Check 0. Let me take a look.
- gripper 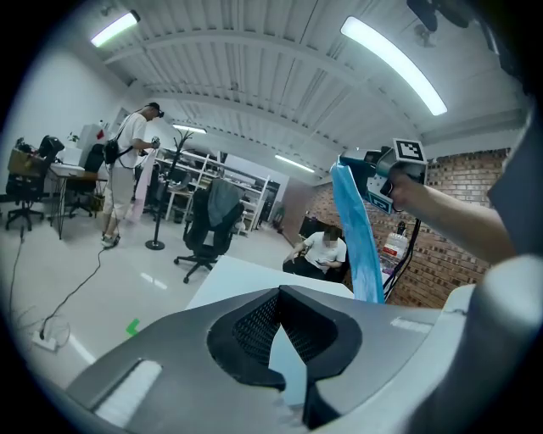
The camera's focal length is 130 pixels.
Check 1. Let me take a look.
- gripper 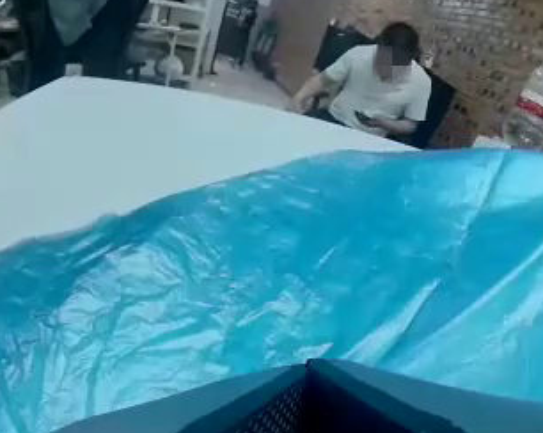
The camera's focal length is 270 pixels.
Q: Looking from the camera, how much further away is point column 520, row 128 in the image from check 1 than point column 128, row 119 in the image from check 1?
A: about 0.63 m
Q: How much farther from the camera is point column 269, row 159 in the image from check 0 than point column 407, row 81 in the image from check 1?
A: 3.10 m
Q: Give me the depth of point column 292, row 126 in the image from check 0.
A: about 2.24 m
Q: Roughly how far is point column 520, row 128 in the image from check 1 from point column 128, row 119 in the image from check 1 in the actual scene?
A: about 1.53 m
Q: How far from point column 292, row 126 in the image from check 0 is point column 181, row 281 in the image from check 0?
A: about 3.12 m
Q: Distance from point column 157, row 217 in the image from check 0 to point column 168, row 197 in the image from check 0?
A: about 1.70 m
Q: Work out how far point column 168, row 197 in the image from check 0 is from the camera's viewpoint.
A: about 2.72 m
